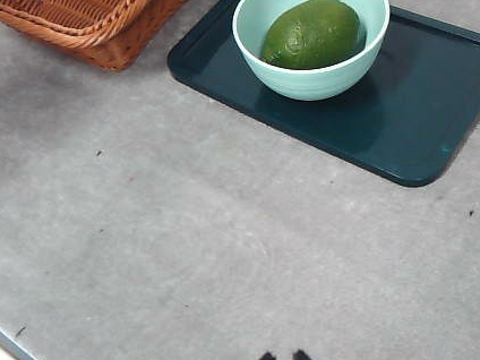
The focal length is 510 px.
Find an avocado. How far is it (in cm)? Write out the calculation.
Position in the image: (311, 33)
Endpoints: (262, 48), (359, 21)
Size in pixels = √((359 - 262)² + (48 - 21)²) = 101 px
Real size ≈ 7.8 cm
Distance = focal length × real size / size in pixels = 510 × 7.8 / 101 = 39.4 cm
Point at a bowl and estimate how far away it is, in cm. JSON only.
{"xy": [300, 80], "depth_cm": 37.7}
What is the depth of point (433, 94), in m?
0.42
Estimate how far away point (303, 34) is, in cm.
38.9
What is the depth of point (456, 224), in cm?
36.5
